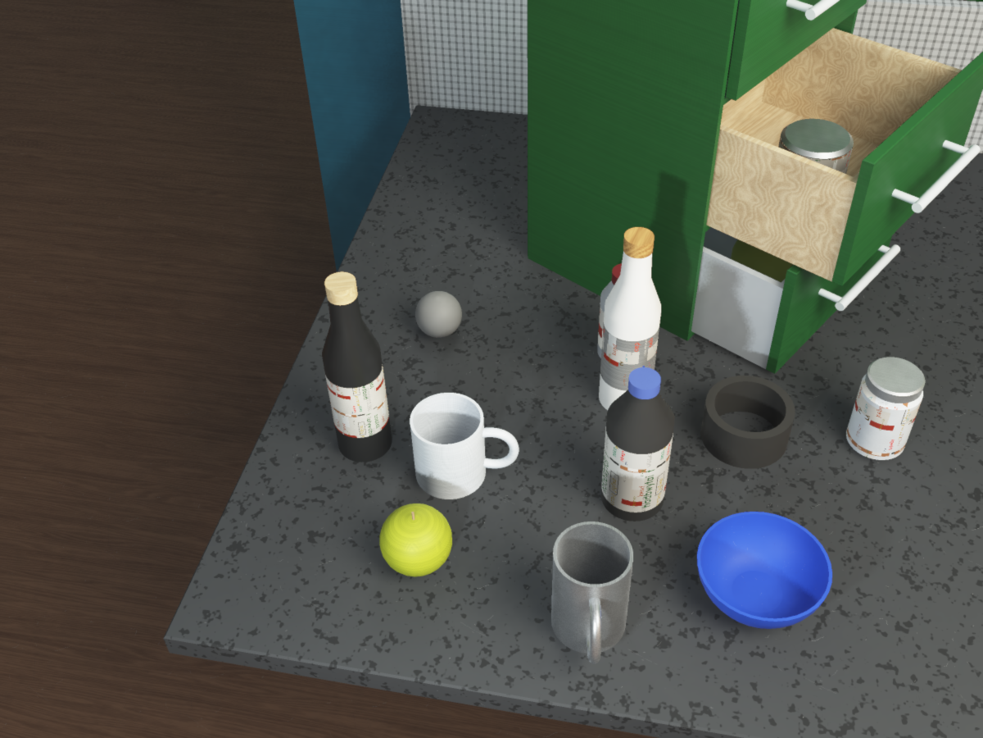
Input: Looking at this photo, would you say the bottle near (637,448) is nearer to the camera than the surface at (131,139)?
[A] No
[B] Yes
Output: [B] Yes
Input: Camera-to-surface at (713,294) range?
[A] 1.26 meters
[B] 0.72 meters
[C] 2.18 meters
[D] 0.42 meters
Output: [A] 1.26 meters
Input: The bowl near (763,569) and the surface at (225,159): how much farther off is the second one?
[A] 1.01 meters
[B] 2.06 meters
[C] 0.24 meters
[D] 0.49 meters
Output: [B] 2.06 meters
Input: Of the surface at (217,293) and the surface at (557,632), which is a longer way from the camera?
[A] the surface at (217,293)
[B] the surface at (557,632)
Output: [A] the surface at (217,293)
